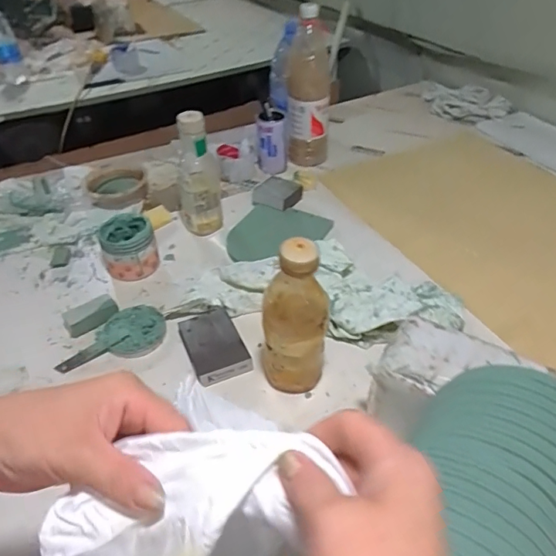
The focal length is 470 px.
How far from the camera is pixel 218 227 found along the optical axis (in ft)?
2.771

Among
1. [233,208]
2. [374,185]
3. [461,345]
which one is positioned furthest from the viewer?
[374,185]

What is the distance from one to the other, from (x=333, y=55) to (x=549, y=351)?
1.431m

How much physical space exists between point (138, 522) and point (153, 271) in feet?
1.765

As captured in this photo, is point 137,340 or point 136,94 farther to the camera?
point 136,94

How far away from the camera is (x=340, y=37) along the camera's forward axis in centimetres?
167.9

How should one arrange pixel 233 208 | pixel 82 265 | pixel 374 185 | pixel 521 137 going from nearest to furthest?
pixel 82 265
pixel 233 208
pixel 374 185
pixel 521 137

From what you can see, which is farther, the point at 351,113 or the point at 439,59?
the point at 439,59

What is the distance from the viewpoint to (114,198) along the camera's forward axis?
0.927m

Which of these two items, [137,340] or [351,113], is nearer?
[137,340]

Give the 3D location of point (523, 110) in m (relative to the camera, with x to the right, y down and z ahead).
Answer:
(0.613, -0.418, 1.166)

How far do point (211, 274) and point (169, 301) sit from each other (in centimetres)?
7.7

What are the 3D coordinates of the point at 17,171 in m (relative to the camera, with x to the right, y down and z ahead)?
(-0.566, -0.232, 1.016)

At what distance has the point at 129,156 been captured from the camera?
111.9cm

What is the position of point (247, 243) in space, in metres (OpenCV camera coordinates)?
(-0.054, -0.061, 0.831)

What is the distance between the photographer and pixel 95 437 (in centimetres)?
25.6

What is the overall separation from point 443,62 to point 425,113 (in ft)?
1.063

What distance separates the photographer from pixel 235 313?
0.674 meters

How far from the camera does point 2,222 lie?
2.874 feet

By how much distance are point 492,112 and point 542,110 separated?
0.367ft

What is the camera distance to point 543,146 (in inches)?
43.46

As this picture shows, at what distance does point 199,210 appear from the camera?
0.836m

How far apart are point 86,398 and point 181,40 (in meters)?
1.754
